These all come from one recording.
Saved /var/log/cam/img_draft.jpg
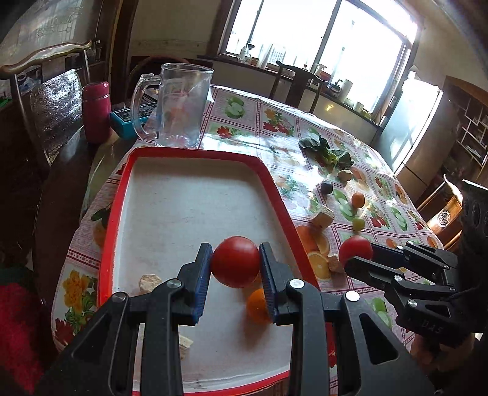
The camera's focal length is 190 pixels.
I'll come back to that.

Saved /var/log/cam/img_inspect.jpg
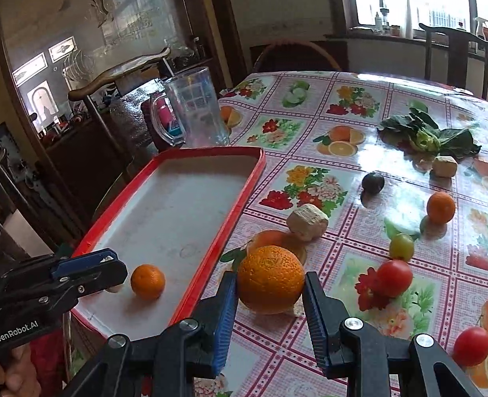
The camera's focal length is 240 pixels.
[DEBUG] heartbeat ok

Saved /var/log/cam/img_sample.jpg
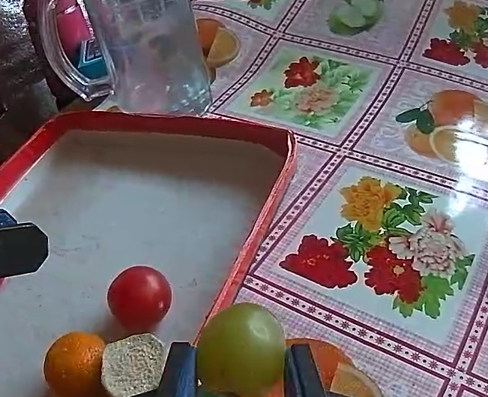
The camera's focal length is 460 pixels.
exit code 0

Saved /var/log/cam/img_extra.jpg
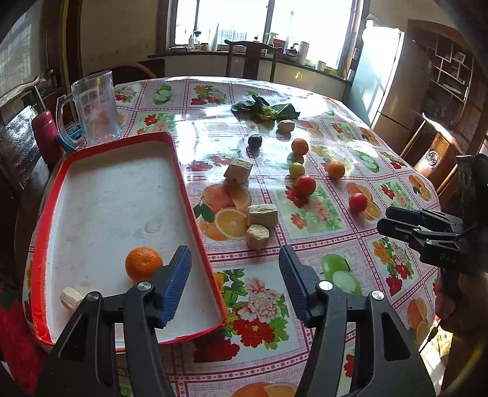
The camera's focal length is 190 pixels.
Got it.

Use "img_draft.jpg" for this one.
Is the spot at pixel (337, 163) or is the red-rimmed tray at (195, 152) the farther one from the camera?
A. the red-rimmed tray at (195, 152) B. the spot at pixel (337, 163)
B
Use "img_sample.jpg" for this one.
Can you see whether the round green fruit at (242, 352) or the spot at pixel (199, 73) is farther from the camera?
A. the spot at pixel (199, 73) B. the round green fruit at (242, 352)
A
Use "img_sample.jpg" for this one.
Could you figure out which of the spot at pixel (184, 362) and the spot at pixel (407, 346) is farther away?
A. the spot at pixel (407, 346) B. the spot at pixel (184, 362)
A
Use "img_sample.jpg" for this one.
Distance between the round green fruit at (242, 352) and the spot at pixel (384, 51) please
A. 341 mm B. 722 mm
A
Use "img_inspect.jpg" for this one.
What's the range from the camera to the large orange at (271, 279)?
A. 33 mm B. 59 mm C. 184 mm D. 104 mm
D
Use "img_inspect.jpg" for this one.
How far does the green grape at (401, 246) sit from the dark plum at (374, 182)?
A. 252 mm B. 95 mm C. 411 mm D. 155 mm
B
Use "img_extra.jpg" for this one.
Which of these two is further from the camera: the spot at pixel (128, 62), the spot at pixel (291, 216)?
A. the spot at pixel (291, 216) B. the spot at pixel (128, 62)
B
